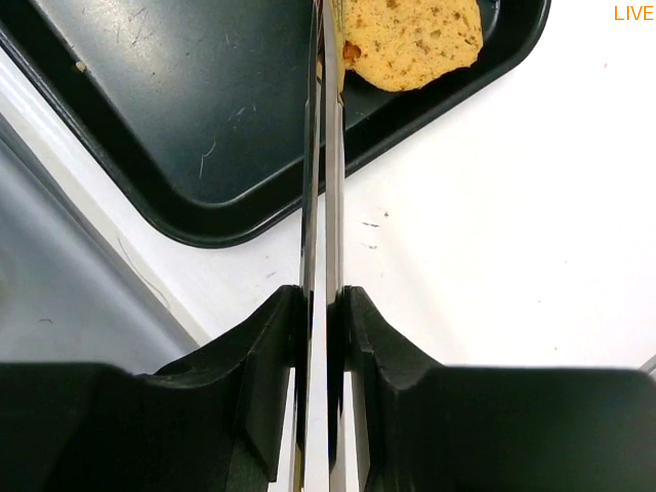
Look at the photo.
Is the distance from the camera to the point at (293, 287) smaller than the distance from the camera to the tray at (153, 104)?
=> Yes
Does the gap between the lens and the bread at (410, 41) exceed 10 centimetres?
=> Yes
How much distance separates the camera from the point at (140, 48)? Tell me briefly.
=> 17.9 centimetres.
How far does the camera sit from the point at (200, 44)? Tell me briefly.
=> Approximately 18.6 centimetres.
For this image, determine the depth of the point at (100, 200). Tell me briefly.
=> It's about 19.3 centimetres away.
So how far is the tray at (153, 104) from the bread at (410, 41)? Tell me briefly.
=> Close to 12.6 centimetres.
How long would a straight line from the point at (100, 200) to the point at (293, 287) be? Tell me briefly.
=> The distance is about 11.7 centimetres.
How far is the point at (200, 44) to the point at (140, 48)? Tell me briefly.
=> Roughly 2.6 centimetres in a straight line.
